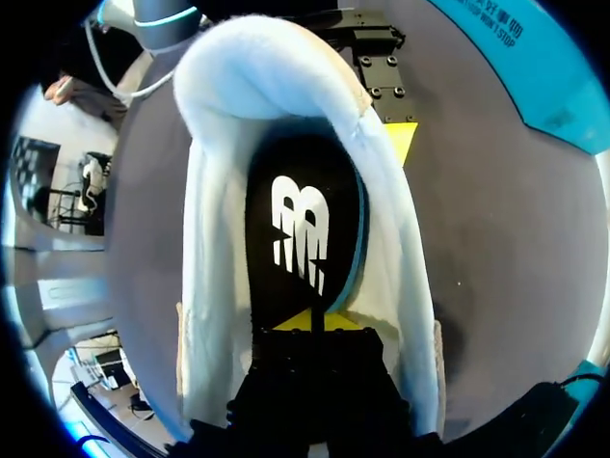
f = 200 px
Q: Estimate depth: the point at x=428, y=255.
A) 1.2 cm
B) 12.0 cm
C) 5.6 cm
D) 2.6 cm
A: B
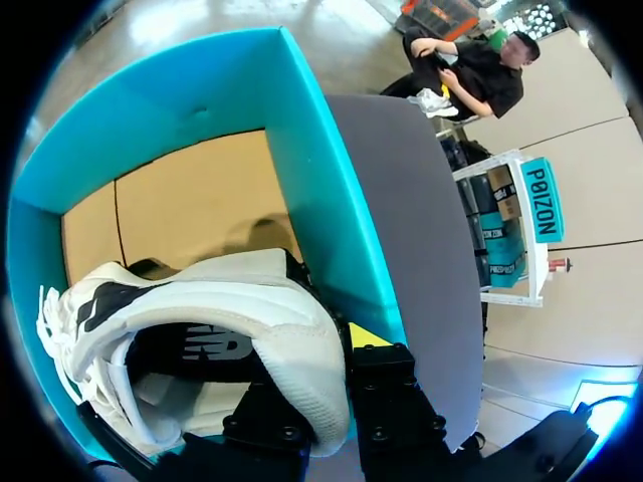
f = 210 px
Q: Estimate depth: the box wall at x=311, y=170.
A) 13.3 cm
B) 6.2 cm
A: A
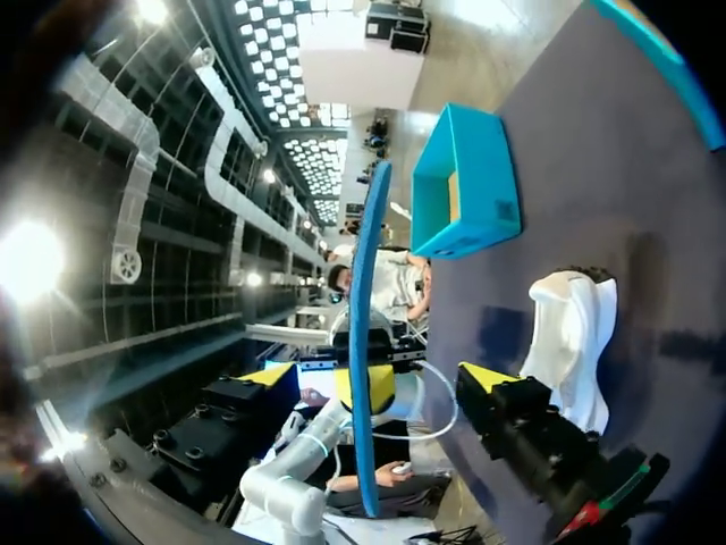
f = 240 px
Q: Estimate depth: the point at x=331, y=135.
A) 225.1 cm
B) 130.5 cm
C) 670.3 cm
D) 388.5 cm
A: C
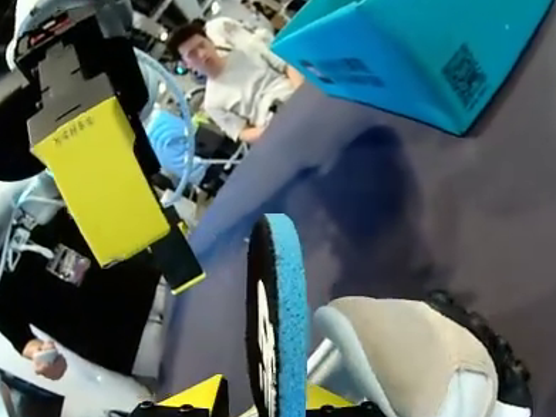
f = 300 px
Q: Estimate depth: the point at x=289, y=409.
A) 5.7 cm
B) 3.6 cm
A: A
